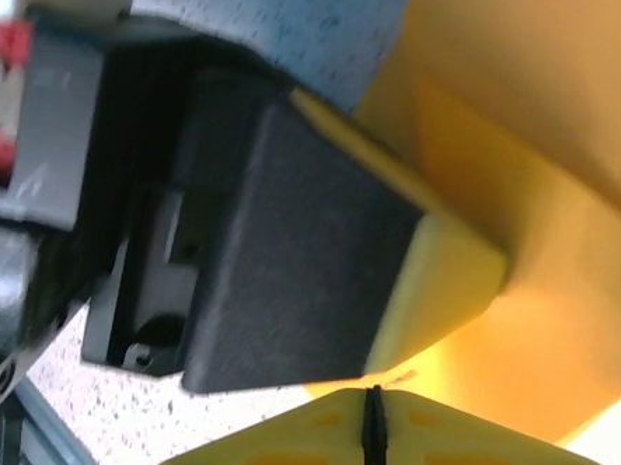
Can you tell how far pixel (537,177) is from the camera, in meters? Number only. 0.120
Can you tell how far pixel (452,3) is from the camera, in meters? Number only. 0.130
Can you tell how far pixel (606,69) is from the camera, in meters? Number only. 0.107
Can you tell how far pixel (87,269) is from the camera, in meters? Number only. 0.094
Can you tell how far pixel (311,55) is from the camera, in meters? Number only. 0.164
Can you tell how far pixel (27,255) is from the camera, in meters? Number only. 0.072
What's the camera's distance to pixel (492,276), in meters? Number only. 0.121
